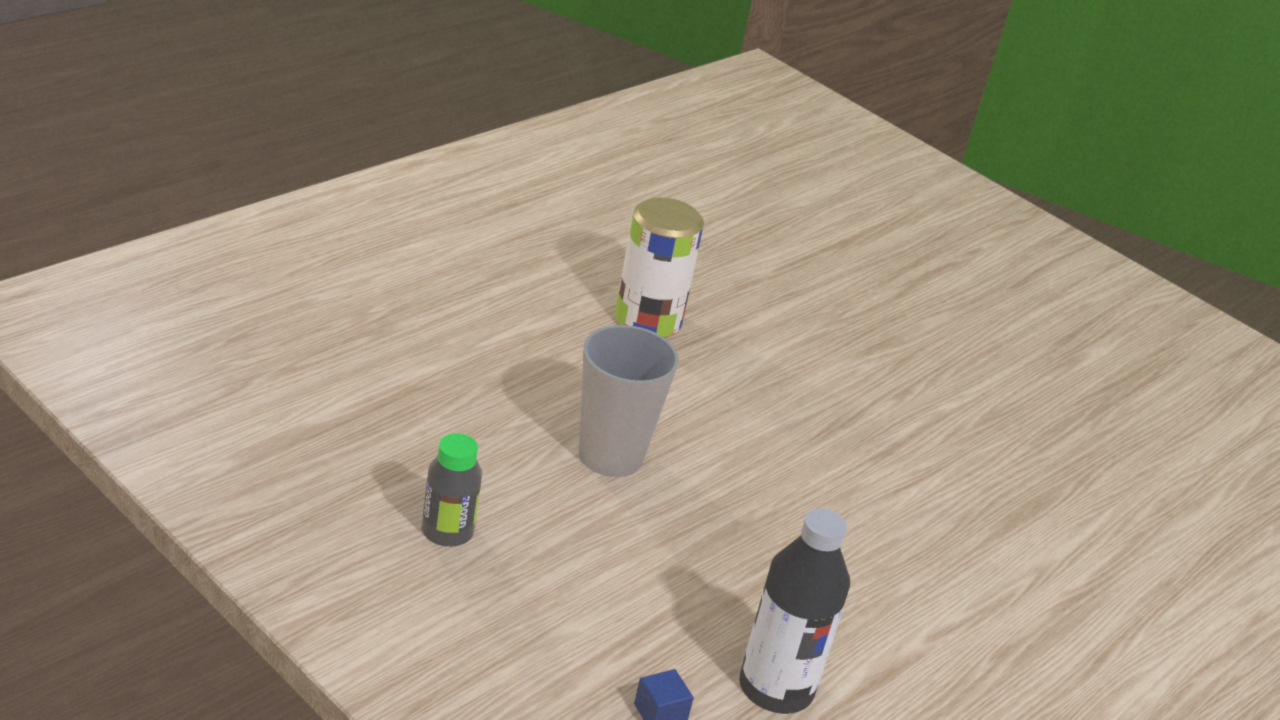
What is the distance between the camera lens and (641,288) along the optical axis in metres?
1.577

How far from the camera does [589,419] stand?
4.622ft

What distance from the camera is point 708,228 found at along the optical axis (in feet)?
5.885

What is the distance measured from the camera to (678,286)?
1.578 meters

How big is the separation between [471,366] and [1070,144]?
2.579 meters

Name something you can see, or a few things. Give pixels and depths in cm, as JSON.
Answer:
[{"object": "can", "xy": [659, 265], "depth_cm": 155.8}, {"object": "bottle", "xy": [797, 617], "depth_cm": 119.3}]

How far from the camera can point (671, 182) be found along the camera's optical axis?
6.103 feet

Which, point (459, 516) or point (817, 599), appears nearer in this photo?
point (817, 599)

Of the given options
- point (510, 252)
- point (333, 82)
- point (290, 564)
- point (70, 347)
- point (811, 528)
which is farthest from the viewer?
point (333, 82)

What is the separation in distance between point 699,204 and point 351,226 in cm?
38.2

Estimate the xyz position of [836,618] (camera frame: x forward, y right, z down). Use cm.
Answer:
(120.6, 14.0, 18.4)

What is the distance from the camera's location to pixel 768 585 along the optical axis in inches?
47.46

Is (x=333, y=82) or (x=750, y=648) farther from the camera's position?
(x=333, y=82)

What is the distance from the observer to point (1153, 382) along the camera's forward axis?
1.693 metres

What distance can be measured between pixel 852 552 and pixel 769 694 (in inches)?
8.10

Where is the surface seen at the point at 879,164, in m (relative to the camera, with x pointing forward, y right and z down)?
(1.974, 0.279, -0.228)

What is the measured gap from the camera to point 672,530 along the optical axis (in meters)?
1.394

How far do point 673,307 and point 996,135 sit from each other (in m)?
2.459
